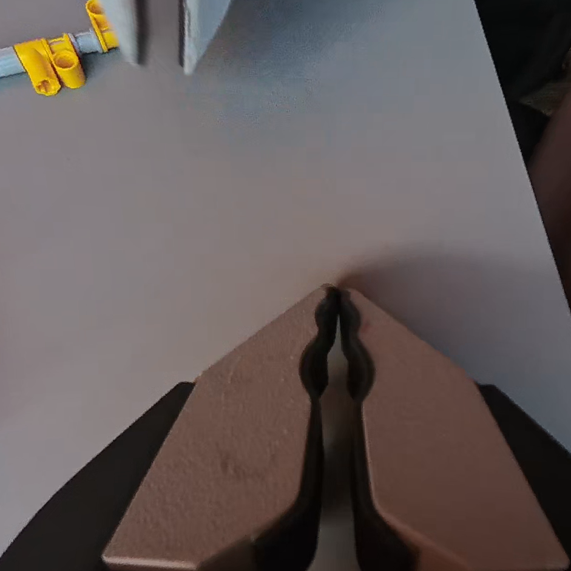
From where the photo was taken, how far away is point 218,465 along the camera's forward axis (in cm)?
7.7

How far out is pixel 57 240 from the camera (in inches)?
6.17

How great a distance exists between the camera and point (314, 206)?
166 mm

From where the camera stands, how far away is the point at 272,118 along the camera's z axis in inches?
6.93

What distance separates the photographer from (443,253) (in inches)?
6.38

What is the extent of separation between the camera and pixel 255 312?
152 millimetres

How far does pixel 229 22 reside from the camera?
188 mm
